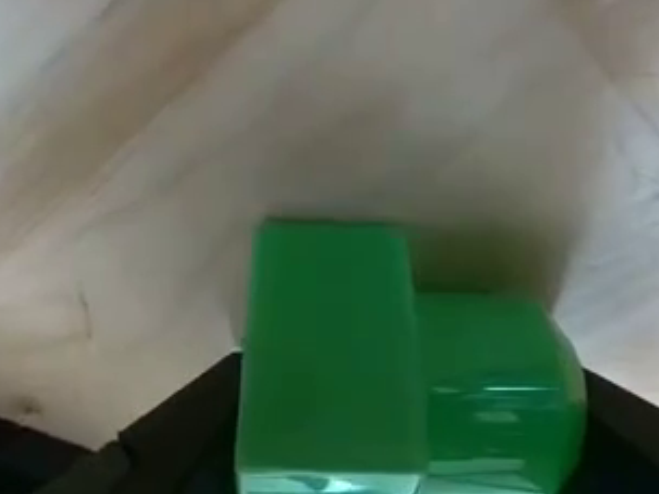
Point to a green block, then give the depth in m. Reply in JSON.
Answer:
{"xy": [406, 404], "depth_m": 0.072}

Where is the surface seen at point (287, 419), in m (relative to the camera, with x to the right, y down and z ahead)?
(-0.004, 0.017, 0.070)

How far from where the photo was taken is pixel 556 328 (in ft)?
0.285

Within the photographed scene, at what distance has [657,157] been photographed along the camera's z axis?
0.243 feet

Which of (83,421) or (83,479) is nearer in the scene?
(83,479)

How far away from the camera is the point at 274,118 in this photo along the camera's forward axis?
70 millimetres

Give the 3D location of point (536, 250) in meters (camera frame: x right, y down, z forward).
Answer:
(0.026, 0.000, 0.087)

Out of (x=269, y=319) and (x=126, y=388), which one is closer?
(x=269, y=319)

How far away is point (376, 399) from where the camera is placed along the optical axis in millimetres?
72

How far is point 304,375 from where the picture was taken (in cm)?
7.3

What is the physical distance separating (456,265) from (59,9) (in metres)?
0.054

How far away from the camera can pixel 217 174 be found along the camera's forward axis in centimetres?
7.7

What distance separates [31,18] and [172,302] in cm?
4.5

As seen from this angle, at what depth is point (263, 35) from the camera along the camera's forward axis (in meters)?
0.063

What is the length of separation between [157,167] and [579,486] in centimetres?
6.1

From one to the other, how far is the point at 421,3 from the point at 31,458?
0.109 meters

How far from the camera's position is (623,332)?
10.1cm
